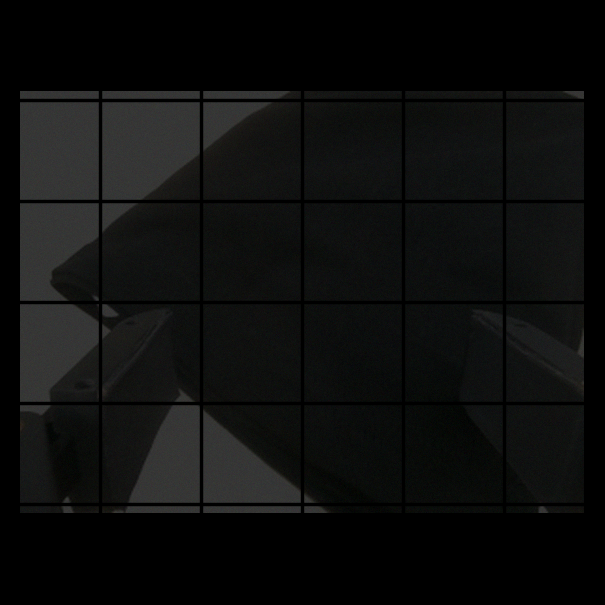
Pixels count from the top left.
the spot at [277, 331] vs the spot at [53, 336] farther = the spot at [53, 336]
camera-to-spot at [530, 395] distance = 7.7 cm
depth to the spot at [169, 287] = 14.1 cm
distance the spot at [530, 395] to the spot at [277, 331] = 7.0 cm
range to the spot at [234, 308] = 13.4 cm
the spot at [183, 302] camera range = 13.6 cm
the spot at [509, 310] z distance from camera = 12.7 cm
